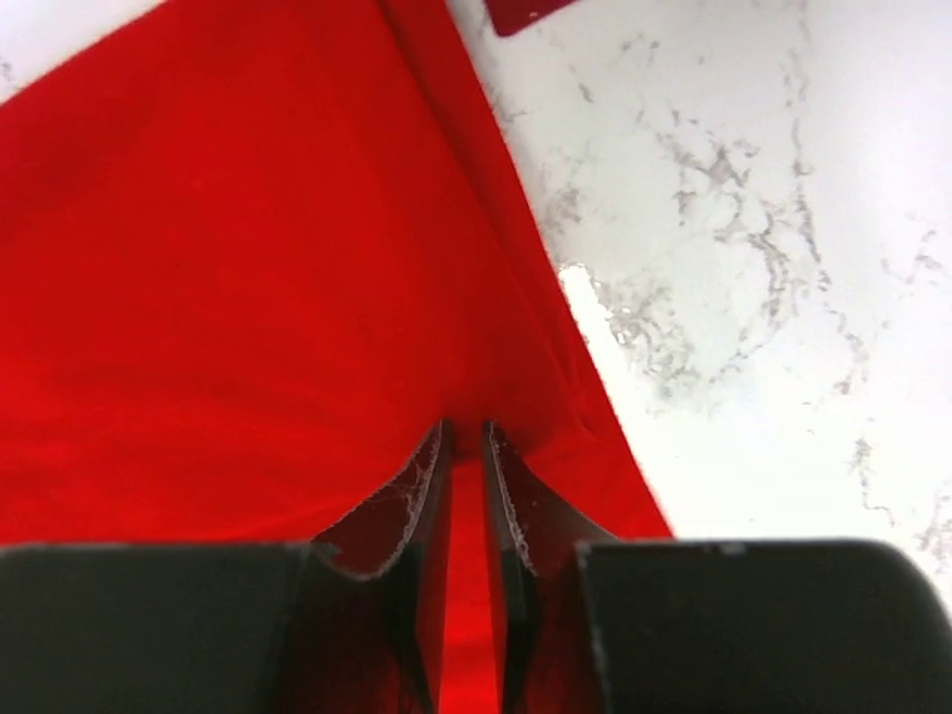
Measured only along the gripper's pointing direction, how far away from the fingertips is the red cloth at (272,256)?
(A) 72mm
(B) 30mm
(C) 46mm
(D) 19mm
(B) 30mm
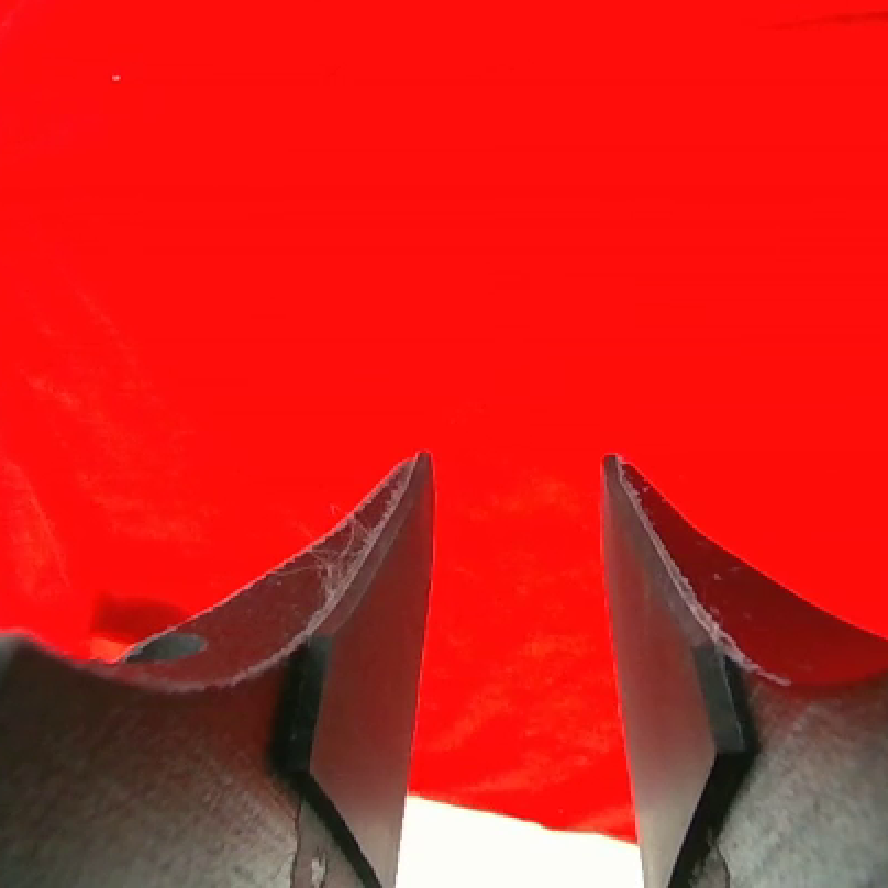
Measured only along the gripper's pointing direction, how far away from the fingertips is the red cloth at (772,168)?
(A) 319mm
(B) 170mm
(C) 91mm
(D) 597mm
(C) 91mm
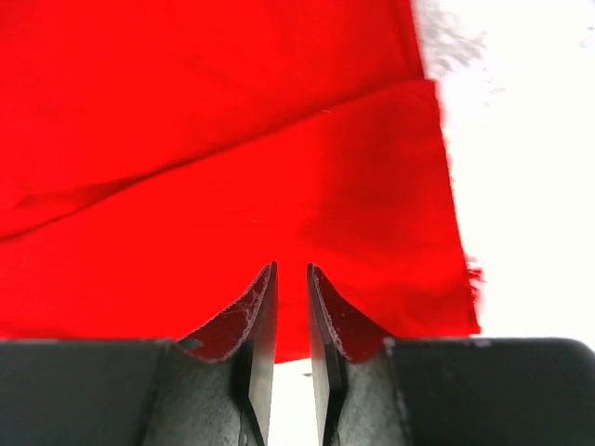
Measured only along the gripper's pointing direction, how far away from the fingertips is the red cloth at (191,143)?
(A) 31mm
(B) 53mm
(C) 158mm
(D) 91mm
(B) 53mm
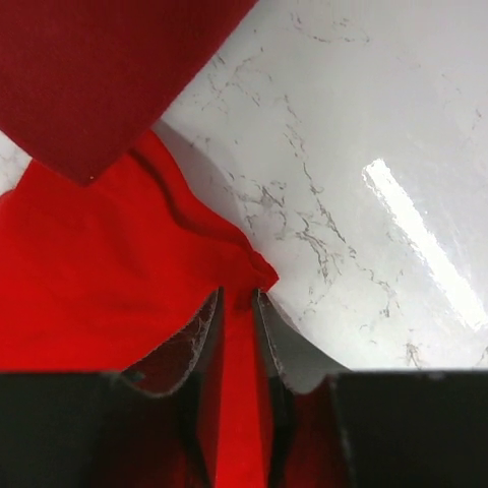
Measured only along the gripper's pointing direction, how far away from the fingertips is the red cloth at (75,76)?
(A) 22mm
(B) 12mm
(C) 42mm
(A) 22mm
